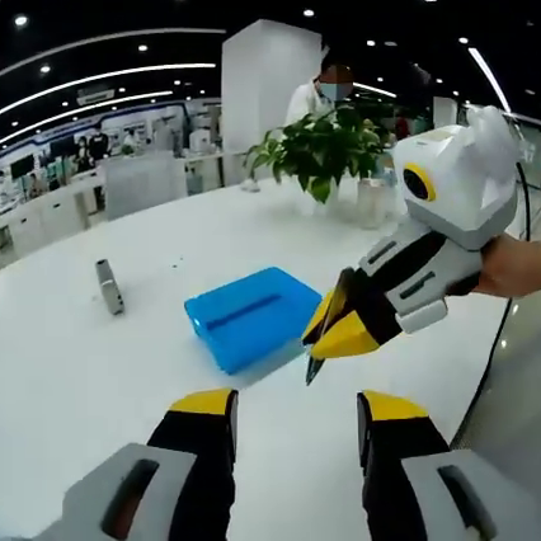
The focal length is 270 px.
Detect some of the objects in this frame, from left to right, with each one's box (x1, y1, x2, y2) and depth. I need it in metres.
1. gray chair: [102, 151, 185, 221]; 1.349 m
2. blue plastic box: [184, 268, 321, 375]; 0.402 m
3. green potted plant: [244, 105, 385, 204]; 0.641 m

